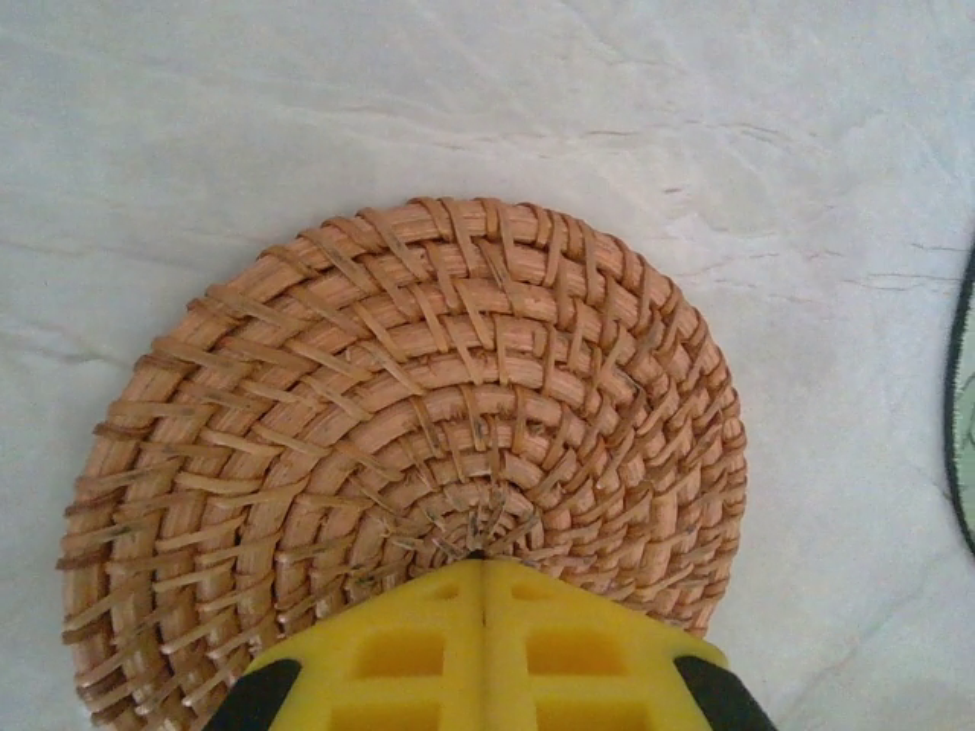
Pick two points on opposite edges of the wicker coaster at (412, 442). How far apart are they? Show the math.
Real span ≈ 9.7 cm
Edge pixels: (68, 508), (731, 385)
Span in the image = √((731 − 68)² + (508 − 385)²) = 674 px
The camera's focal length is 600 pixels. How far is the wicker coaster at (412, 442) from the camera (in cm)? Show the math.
Depth = focal length × real span / span in the image = 600 × 9.7 / 674 = 8.6 cm
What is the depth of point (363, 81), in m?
0.076
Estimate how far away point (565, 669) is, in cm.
7.0
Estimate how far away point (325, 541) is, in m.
0.082
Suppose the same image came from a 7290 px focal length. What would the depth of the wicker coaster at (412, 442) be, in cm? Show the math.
Depth = focal length × real span / span in the image = 7290 × 9.7 / 674 = 104.9 cm
